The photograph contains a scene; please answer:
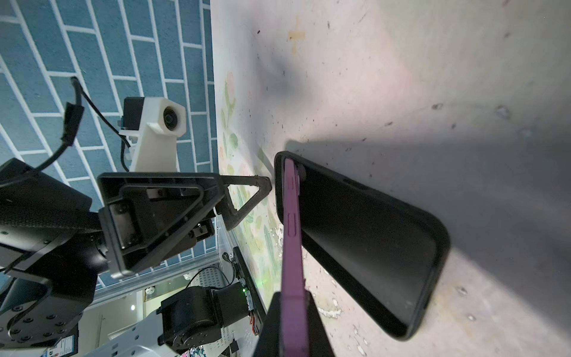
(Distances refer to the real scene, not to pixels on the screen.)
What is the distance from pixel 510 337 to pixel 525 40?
10.0cm

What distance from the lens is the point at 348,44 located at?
0.388ft

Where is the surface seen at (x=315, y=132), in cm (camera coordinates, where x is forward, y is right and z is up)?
(15.7, 2.0, 3.9)

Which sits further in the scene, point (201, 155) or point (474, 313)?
point (201, 155)

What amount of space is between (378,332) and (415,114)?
0.432 feet

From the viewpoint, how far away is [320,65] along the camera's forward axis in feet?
0.46

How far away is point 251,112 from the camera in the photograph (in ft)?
0.86

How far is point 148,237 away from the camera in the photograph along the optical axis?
4.97 inches

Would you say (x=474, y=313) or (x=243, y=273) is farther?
(x=243, y=273)

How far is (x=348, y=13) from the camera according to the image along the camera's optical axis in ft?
0.38

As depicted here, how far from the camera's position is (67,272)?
17.8 centimetres

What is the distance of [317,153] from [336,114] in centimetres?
3.3

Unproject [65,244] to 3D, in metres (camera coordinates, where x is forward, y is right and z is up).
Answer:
(0.175, -0.196, -0.047)

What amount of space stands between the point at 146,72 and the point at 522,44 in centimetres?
50.2

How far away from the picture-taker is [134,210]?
12.4 cm

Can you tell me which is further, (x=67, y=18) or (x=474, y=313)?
(x=67, y=18)

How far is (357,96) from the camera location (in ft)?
0.39

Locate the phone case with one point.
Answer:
[370,241]
